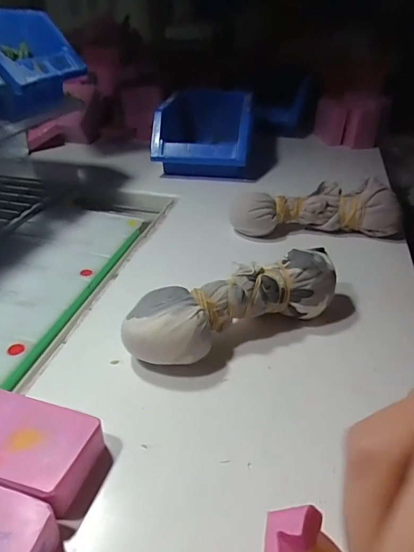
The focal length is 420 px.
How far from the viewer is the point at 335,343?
0.993ft

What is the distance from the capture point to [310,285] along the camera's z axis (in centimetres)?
29.7

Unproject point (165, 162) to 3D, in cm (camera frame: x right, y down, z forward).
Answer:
(-5.4, -14.9, 54.9)

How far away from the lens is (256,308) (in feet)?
0.959

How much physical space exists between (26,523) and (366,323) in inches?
9.88

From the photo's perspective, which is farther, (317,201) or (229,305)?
(317,201)

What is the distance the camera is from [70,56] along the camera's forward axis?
435mm

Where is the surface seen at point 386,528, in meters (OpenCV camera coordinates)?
(0.040, 0.057, 0.094)

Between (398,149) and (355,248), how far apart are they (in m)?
0.477

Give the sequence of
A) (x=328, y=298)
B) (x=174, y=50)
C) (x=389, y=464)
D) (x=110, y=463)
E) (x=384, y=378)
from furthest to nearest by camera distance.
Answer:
(x=174, y=50) > (x=328, y=298) > (x=384, y=378) > (x=110, y=463) > (x=389, y=464)

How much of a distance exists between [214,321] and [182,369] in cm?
3.7

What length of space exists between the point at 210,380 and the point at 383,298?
16.7 centimetres

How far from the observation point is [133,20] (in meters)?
0.878

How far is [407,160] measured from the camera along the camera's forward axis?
2.451 feet

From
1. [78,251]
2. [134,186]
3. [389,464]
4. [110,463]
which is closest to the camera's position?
[389,464]

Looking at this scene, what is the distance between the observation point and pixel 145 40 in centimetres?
92.3

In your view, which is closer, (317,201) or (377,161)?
(317,201)

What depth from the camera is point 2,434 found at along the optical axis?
0.210 metres

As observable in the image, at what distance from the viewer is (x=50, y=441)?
0.685 feet

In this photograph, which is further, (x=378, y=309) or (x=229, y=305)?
(x=378, y=309)

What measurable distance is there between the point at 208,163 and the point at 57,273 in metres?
0.265

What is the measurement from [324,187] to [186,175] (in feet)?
0.665

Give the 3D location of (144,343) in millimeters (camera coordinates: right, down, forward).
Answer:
(-39, 41, 259)
